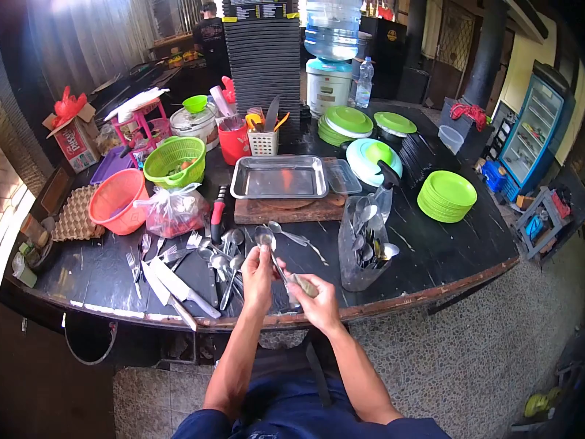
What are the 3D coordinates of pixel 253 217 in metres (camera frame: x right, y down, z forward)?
(-0.119, -0.007, 0.688)

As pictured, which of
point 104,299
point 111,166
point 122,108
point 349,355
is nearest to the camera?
point 349,355

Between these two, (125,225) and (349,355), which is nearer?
(349,355)

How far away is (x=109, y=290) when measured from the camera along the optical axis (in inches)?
20.46

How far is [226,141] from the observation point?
2.602 ft

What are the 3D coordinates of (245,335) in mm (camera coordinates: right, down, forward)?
(-83, 218, 373)

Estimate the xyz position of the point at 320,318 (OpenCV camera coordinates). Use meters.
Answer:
(0.056, 0.185, 0.391)

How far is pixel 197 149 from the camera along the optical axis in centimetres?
81.2

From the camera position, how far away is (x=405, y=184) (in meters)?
0.816

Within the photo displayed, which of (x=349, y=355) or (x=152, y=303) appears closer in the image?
(x=349, y=355)

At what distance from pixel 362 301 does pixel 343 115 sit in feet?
2.560

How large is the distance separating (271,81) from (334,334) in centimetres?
81.9

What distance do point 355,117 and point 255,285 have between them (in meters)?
0.876

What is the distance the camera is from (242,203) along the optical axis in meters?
0.719

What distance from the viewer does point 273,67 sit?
68.3cm

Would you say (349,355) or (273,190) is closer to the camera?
(349,355)

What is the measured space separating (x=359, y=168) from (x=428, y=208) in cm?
30.2

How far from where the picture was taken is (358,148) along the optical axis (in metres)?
0.800

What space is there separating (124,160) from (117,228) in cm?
57.9

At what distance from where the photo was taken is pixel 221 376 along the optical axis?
338 millimetres

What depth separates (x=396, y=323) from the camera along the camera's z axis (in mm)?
1282

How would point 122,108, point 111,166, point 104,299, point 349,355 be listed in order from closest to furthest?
1. point 349,355
2. point 104,299
3. point 122,108
4. point 111,166

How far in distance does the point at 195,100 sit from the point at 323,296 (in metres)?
0.898
